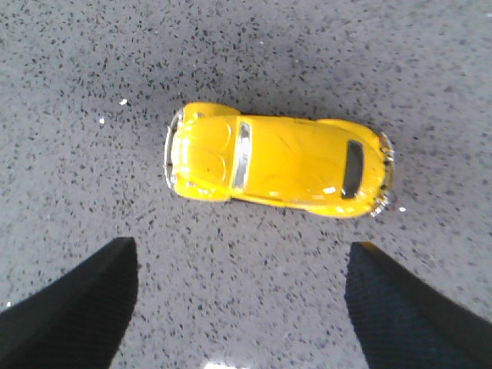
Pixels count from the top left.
* **gripper opening for the yellow beetle:** 4.0 centimetres
* **the yellow beetle measured length:** 11.6 centimetres
* **camera range to the yellow beetle:** 16.6 centimetres
